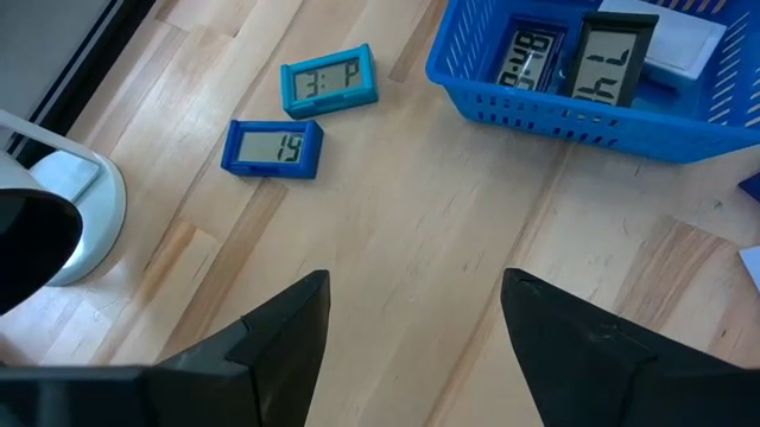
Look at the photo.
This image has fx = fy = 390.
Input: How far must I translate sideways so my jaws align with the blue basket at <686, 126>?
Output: right by 4.5 in
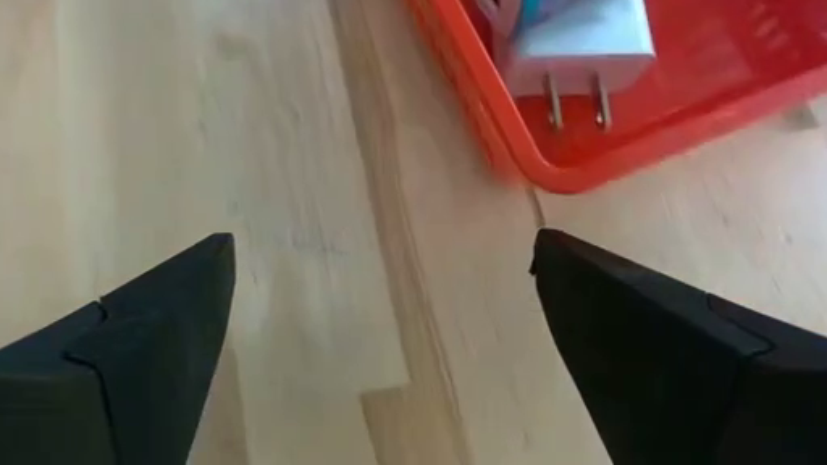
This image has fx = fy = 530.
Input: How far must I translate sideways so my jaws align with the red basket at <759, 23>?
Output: right by 4.6 in
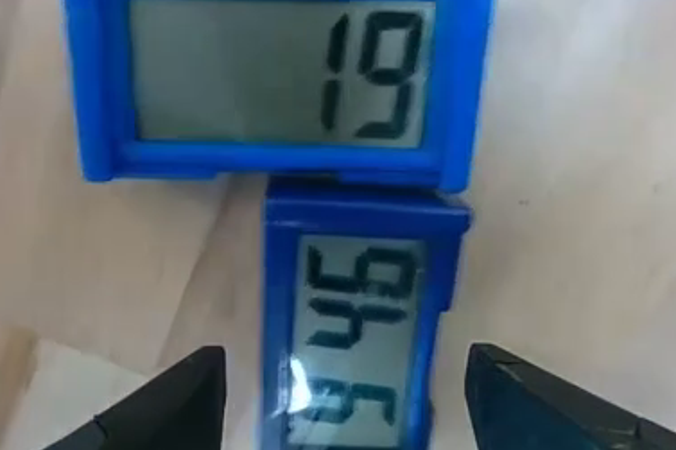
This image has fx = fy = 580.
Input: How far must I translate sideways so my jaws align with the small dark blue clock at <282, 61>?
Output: left by 0.5 in
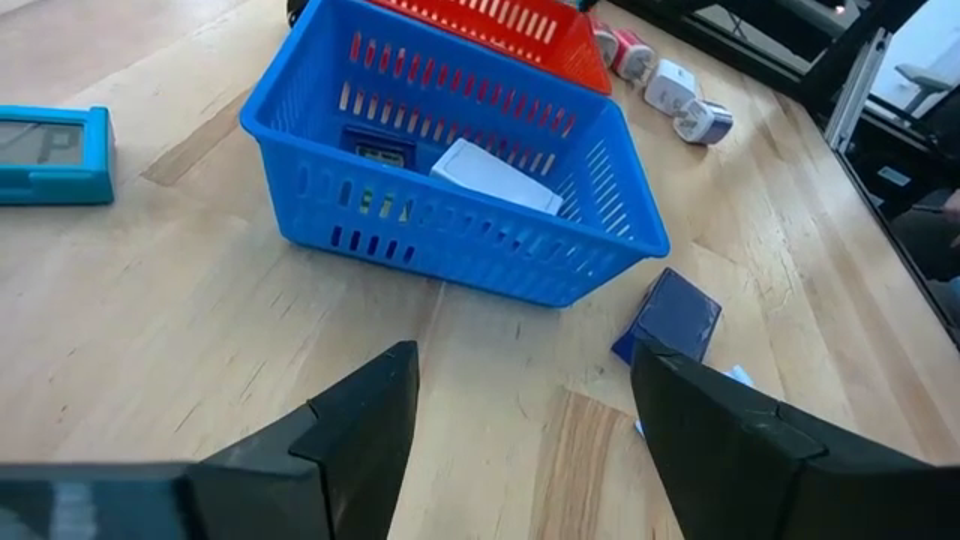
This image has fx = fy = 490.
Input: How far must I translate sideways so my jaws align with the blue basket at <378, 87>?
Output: left by 2.5 in
